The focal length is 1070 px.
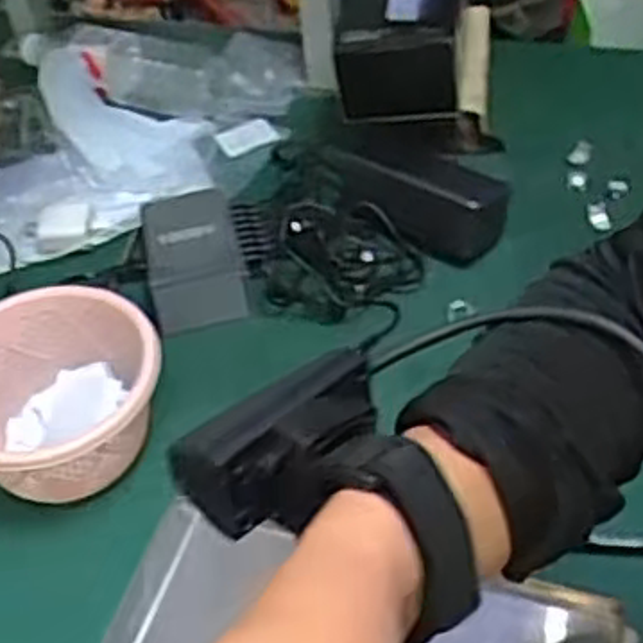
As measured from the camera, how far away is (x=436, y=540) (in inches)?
12.36

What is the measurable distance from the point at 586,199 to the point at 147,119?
1.341 ft

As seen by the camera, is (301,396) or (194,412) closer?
(301,396)

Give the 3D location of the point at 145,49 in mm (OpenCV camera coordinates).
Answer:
(-169, -262, 1012)

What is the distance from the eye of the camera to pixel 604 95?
970mm

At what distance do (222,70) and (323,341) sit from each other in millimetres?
353

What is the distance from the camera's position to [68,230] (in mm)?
888

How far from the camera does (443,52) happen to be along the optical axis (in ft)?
2.884

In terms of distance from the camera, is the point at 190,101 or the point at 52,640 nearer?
the point at 52,640

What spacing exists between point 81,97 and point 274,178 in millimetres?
205

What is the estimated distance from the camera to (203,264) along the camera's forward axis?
2.656 feet

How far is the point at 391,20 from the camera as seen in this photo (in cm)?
88.7

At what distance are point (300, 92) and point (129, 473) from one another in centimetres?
46.7

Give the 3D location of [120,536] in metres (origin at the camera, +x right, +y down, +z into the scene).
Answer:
(-0.131, 0.140, 0.696)

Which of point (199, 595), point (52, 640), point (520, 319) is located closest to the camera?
point (520, 319)

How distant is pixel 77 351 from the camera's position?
75.3 cm

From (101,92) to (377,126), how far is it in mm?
279

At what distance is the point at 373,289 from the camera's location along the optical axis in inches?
32.27

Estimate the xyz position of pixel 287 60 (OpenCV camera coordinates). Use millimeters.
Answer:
(-34, -262, 1062)

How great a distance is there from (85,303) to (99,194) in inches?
8.11

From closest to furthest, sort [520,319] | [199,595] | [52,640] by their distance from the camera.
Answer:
[520,319] < [199,595] < [52,640]

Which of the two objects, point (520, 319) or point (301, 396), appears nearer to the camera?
point (301, 396)

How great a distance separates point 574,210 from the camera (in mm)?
864
